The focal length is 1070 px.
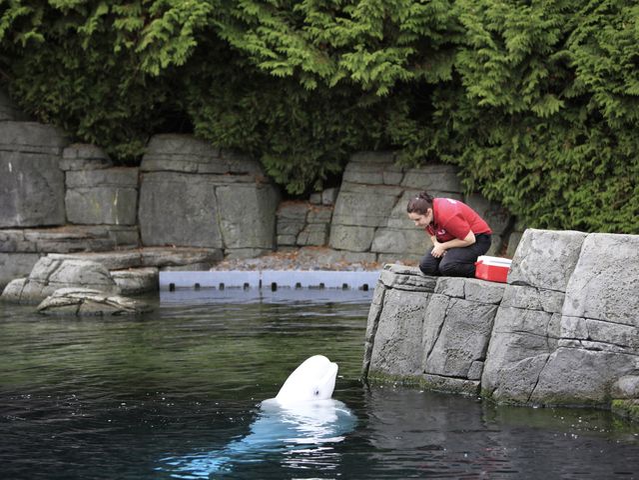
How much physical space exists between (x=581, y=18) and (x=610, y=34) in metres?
0.78

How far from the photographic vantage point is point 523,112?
20.3 meters

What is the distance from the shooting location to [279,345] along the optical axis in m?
13.5

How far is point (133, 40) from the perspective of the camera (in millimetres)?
21328

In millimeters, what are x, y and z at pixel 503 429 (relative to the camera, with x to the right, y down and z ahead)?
(1516, 1557, 8812)

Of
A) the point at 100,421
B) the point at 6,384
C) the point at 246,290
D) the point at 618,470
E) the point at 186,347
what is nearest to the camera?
the point at 618,470

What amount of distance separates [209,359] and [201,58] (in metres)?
10.9

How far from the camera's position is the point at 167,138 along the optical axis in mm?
22734

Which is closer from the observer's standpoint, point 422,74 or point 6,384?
point 6,384

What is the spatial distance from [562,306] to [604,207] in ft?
33.3

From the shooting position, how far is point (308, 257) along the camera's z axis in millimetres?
21719

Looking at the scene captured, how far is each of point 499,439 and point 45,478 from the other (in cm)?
348

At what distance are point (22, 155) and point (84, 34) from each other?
2.79 meters

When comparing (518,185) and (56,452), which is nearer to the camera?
(56,452)

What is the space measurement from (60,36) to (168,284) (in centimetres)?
590

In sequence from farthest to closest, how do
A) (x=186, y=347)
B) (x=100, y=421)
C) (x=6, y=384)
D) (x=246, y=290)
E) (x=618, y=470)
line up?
1. (x=246, y=290)
2. (x=186, y=347)
3. (x=6, y=384)
4. (x=100, y=421)
5. (x=618, y=470)

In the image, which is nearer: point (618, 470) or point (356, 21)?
point (618, 470)

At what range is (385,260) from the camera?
21.2 metres

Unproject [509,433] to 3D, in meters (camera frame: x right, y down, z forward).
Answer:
(1.54, 1.56, 8.67)

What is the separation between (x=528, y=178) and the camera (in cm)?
2000

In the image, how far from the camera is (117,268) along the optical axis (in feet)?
66.8

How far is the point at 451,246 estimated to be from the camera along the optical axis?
10656 millimetres

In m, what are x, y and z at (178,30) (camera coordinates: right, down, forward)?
(-2.74, -4.06, 20.80)
